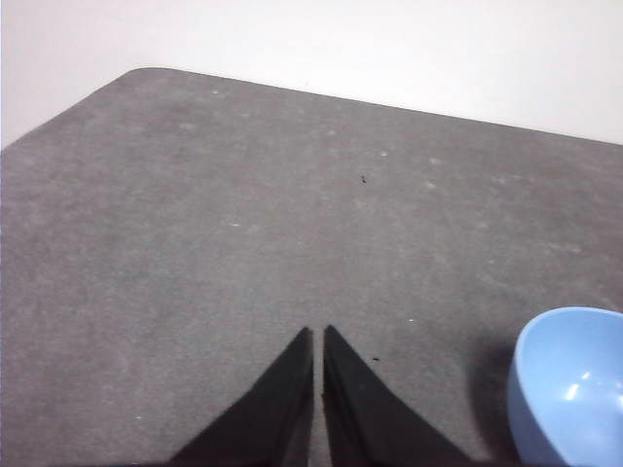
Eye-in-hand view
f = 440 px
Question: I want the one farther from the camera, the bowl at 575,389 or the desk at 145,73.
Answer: The desk.

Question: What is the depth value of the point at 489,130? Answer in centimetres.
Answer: 68.4 centimetres.

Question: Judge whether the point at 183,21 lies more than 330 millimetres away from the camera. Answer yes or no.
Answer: Yes.

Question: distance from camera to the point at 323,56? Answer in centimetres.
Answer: 67.4 centimetres.

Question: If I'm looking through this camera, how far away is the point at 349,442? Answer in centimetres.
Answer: 7.8 centimetres.

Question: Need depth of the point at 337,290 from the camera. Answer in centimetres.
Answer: 32.1 centimetres.

